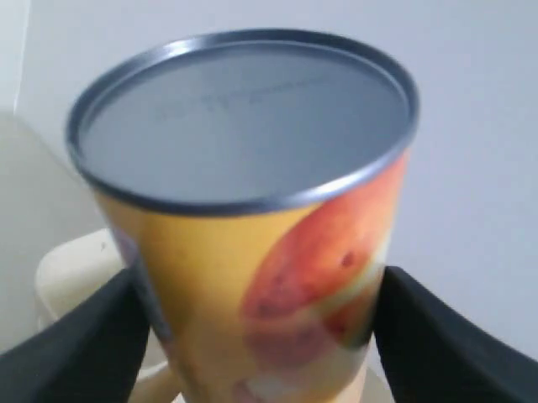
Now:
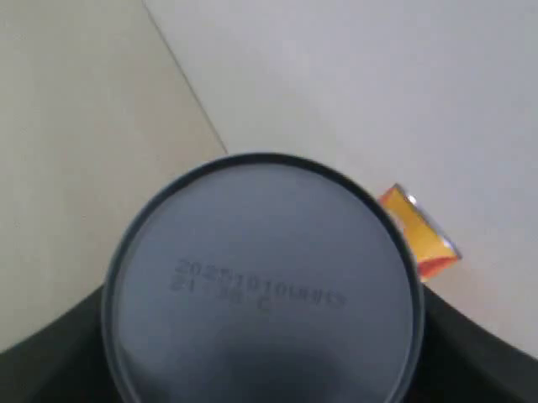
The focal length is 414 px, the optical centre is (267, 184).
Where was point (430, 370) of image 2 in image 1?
on the gripper
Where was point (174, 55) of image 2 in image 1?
[57, 164]
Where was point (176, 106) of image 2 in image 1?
[66, 198]
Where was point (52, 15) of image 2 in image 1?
out of view
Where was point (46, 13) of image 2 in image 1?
out of view
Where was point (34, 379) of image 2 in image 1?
on the gripper
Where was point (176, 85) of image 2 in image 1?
[63, 184]
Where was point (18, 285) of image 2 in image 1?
out of view
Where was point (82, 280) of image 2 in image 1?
[20, 324]
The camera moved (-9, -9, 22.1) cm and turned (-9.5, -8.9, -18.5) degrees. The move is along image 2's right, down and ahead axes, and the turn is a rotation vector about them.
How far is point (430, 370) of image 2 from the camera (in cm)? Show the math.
Match in image 1: it moves with the camera, so can't triangulate
Depth: about 8.6 cm
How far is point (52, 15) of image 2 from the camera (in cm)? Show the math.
Match in image 1: out of view, so can't triangulate
Depth: about 55.1 cm
